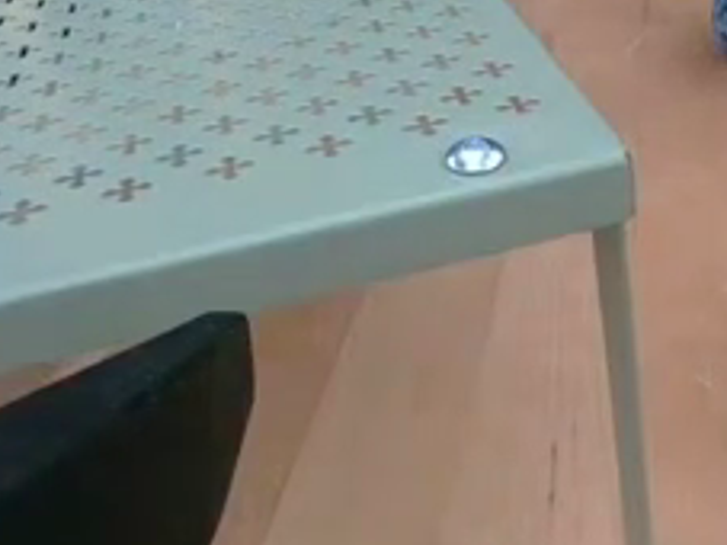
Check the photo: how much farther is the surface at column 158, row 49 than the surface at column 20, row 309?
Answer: ~6.9 cm
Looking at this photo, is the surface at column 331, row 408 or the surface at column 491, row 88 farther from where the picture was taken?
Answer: The surface at column 331, row 408
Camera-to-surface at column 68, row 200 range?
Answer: ~17.3 cm
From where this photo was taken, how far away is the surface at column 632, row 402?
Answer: ~19.4 cm
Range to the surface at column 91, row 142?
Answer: ~19.0 cm
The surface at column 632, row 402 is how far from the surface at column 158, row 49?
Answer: ~12.1 cm
